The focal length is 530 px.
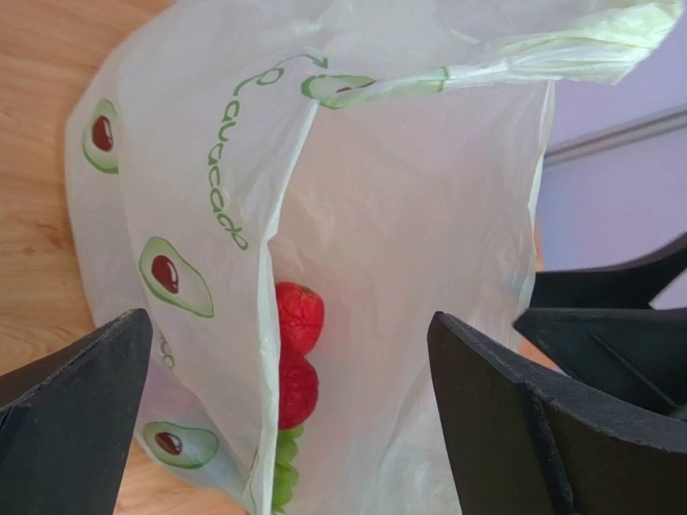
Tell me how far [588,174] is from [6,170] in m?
0.91

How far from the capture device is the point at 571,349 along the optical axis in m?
0.28

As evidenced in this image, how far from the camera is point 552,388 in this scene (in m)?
0.10

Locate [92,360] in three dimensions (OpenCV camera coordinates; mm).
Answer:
(-51, 21, 103)

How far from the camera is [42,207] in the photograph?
37.4 centimetres

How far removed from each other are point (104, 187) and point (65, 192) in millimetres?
95

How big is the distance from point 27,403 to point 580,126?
102.6cm

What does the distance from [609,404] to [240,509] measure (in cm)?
43.3

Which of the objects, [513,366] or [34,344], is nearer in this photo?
[513,366]

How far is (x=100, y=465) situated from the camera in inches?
4.21

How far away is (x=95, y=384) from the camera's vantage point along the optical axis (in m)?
0.10

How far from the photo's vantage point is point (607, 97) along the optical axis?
35.38 inches

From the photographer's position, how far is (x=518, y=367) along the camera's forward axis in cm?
11.3

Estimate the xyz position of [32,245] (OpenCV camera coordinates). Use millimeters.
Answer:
(-228, -9, 365)

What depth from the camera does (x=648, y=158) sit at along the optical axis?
0.91 metres
